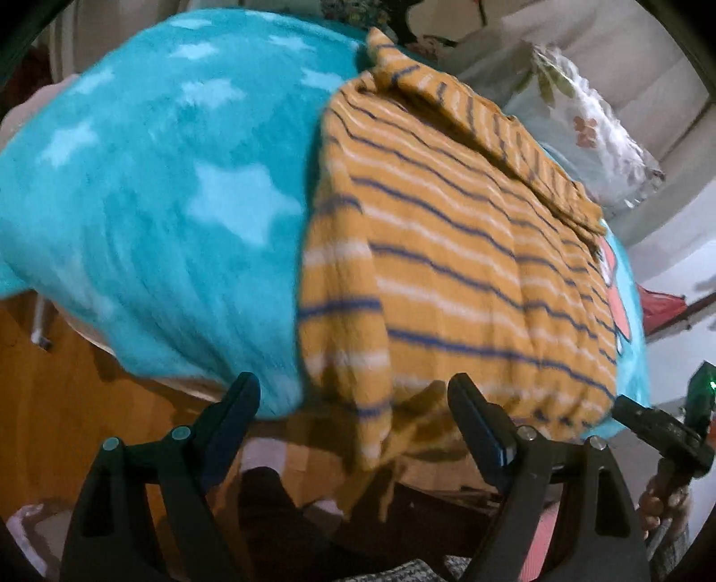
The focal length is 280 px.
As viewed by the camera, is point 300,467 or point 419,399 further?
point 300,467

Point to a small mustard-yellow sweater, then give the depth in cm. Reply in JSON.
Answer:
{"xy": [447, 278], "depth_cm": 14.0}

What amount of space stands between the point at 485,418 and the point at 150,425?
34.62 inches

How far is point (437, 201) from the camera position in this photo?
16.0cm

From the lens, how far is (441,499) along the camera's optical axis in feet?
1.870

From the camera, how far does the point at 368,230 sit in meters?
0.132

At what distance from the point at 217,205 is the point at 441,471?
106.9 cm

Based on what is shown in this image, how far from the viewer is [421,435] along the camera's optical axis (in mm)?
136

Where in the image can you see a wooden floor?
(67,394)

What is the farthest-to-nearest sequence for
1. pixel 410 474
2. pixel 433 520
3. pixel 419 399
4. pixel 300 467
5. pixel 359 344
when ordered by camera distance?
pixel 410 474 → pixel 300 467 → pixel 433 520 → pixel 419 399 → pixel 359 344

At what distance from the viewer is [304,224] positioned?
0.416 feet

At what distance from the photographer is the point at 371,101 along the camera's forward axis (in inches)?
7.13

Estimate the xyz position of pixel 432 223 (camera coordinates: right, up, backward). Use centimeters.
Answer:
(4.6, 4.4, -15.1)

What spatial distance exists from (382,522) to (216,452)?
949 millimetres

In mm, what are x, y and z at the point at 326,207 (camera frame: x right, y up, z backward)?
(-12, 39, -113)

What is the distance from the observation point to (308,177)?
0.455ft

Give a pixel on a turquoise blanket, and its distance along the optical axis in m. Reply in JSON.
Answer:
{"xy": [147, 202], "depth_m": 0.100}

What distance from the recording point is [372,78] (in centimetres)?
18.9

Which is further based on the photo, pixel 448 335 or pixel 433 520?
pixel 433 520

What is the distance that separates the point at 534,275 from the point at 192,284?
0.211m
